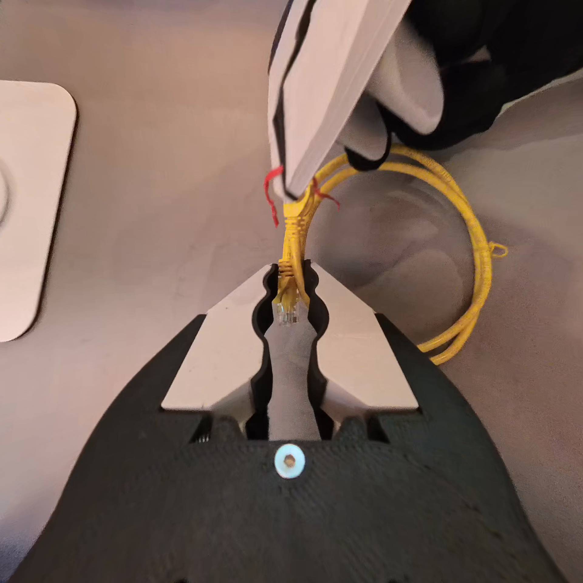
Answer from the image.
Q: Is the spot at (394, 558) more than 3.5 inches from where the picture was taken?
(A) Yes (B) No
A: B
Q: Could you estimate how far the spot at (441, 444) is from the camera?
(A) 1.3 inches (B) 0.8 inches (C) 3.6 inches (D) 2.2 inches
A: D
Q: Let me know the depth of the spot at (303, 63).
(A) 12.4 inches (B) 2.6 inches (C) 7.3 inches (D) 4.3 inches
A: B
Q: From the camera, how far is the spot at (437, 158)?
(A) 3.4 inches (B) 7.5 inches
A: B
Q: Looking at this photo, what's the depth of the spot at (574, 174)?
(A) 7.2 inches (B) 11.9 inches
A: A
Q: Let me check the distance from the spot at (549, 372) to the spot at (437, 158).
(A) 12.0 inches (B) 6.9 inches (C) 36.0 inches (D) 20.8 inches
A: B
